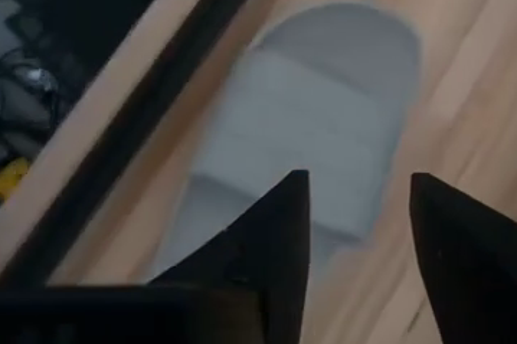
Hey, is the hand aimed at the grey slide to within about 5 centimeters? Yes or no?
yes

